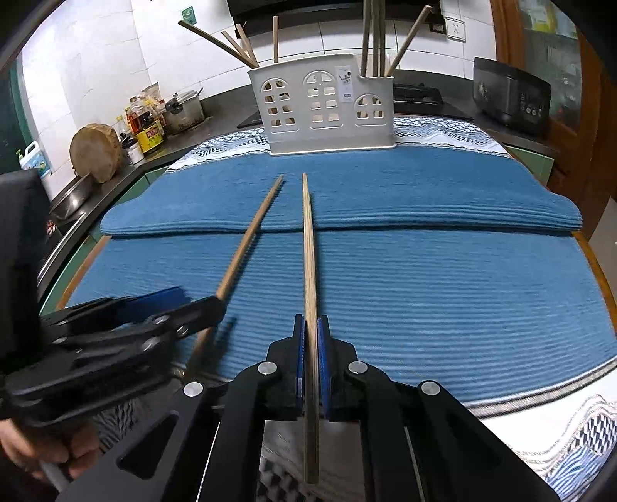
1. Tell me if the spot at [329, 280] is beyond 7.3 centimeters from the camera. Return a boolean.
true
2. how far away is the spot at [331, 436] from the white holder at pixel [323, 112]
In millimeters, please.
337 millimeters or so.
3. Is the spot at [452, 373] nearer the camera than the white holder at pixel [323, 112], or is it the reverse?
The spot at [452, 373], by the look of it.
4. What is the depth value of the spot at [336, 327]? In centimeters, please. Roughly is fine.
15 centimeters, roughly.
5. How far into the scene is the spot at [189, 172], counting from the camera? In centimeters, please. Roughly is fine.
Somewhere near 37 centimeters.
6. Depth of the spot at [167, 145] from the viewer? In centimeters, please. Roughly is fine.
I'd estimate 79 centimeters.
